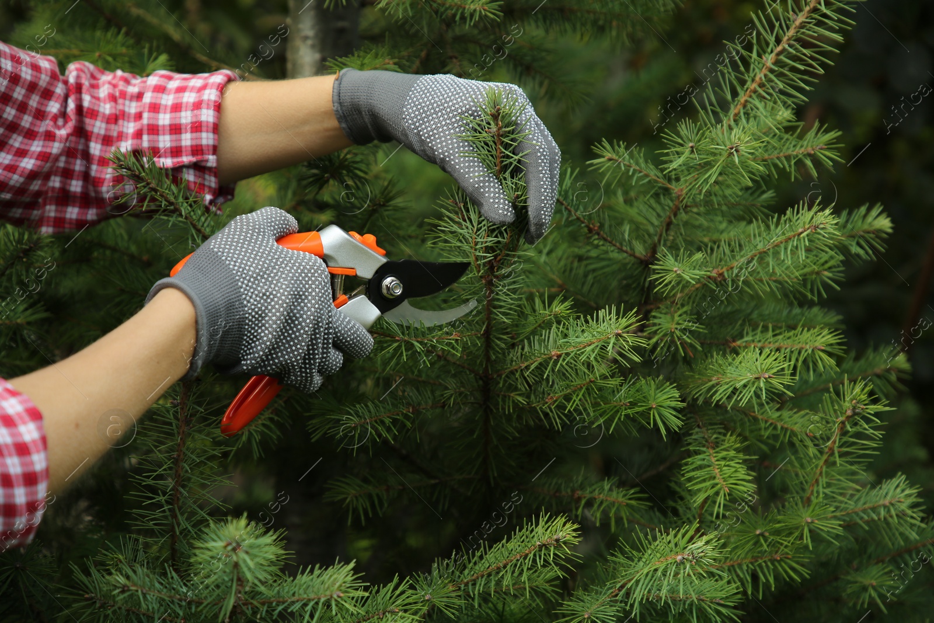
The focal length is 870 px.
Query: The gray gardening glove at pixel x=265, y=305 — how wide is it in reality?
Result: around 117 mm
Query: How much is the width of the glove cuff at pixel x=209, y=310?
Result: around 75 mm
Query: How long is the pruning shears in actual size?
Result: around 209 mm
